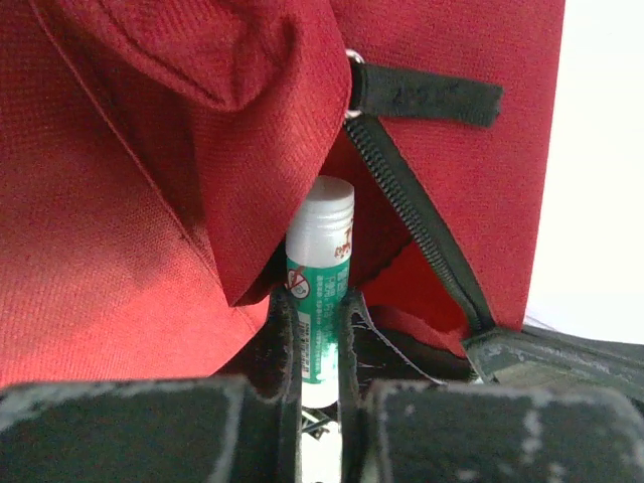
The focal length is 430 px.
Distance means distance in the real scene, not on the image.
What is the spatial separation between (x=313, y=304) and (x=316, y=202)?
0.099 feet

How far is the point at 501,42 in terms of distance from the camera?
11.0cm

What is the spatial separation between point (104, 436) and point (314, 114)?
69 millimetres

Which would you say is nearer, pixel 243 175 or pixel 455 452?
pixel 455 452

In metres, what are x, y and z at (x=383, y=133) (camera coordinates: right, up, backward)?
(0.014, 0.025, -0.098)

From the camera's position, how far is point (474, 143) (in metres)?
0.113

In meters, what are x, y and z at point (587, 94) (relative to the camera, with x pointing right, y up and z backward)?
(0.263, 0.146, -0.422)

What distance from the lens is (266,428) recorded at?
44 mm

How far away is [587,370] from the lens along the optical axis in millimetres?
142

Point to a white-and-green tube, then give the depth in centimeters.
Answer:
(322, 243), 11.4 centimeters

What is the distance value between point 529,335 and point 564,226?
45.9 centimetres

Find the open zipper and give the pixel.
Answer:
(413, 220)

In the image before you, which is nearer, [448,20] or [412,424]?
[412,424]

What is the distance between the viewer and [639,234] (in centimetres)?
49.4

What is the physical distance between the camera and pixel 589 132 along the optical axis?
446mm

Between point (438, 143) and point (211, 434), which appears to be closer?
point (211, 434)

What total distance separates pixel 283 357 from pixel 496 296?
75 mm

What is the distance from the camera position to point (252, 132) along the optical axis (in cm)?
8.9

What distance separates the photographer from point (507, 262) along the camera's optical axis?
12.7cm
